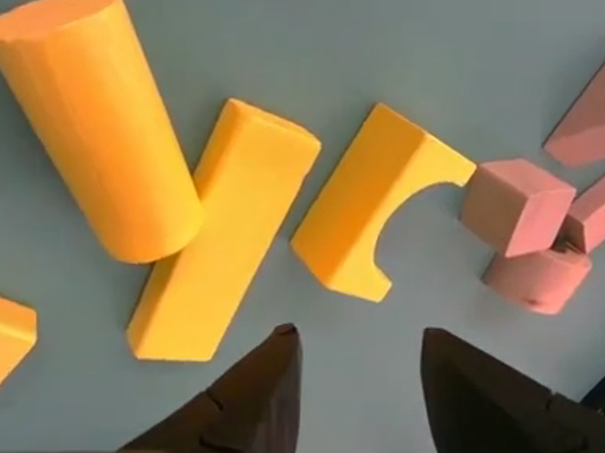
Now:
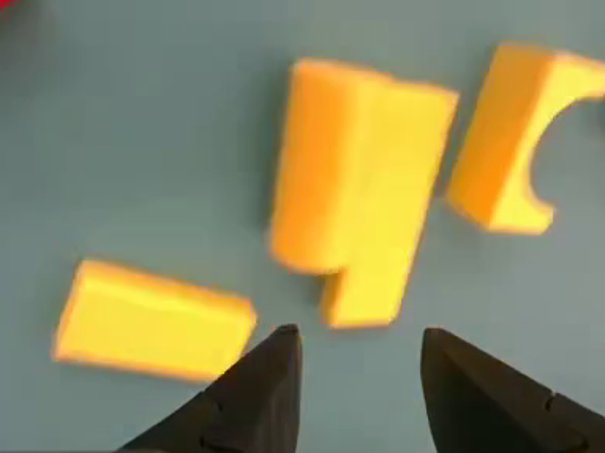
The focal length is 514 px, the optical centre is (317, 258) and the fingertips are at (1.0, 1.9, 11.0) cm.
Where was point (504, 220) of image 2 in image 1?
[344, 281]
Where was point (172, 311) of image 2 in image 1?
out of view
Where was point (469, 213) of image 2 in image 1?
[310, 267]
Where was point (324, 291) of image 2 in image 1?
[136, 314]
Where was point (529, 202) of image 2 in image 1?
[373, 270]
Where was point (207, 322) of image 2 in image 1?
out of view
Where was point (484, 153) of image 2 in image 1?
[338, 211]
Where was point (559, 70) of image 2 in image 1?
[429, 150]
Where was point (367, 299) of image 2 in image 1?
[186, 330]
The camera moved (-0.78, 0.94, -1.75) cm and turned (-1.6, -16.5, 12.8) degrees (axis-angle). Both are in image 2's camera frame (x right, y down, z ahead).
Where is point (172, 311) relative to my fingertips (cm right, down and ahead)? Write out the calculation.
In image 1: out of view, so can't triangulate
Depth by eye: about 16.9 cm
Right of the camera = (x - centre x) * depth / focal length = (172 - 317) * 16.9 / 514 = -4.8 cm
Down from the camera = (y - centre y) * depth / focal length = (311 - 258) * 16.9 / 514 = 1.7 cm
Offset = (right, down, depth) - fingertips = (-4.8, 1.7, 16.9) - (1.0, 1.9, 11.0) = (-5.8, -0.2, 5.9) cm
Between the fingers? no
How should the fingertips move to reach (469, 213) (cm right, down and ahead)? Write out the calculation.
In image 1: (310, 267)
Lens distortion: small
Corrected for the turn = (310, 267) rotated by (1.6, 16.5, -12.8) degrees = (461, 237)
Parallax in y = 237 - 213 = 24 px
Pixels from centre = 237 - 258 = -21 px
Depth = (focal length * move down - pixels from centre * move ahead) / parallax = (514 * 0.94 - (-21) * (-1.75)) / 24 = (483.16 - 36.75) / 24 = 446.41 / 24 = 18.6 cm
Right of the camera = (x - centre x) * depth / focal length = (469 - 317) * 18.6 / 514 = 5.5 cm
Down from the camera = (y - centre y) * depth / focal length = (213 - 258) * 18.6 / 514 = -1.6 cm
Offset = (right, down, depth) - fingertips = (5.5, -1.6, 18.6) - (1.0, 1.9, 11.0) = (4.5, -3.5, 7.6) cm
Between the fingers? no
